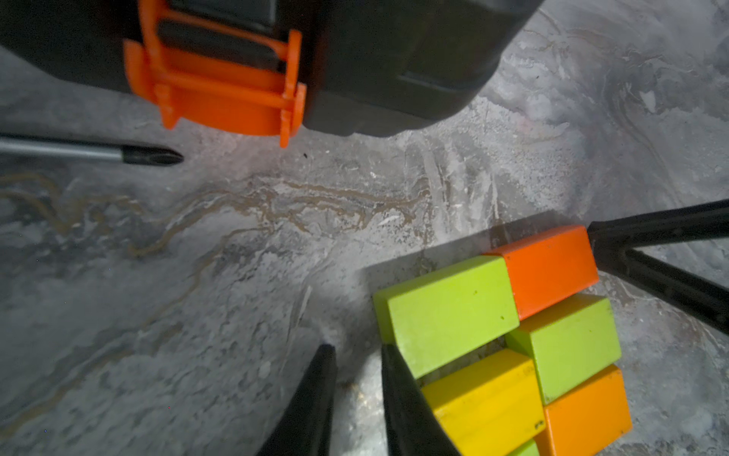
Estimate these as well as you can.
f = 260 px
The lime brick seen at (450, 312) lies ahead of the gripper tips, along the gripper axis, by 10 mm.
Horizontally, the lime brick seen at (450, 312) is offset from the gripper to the right.
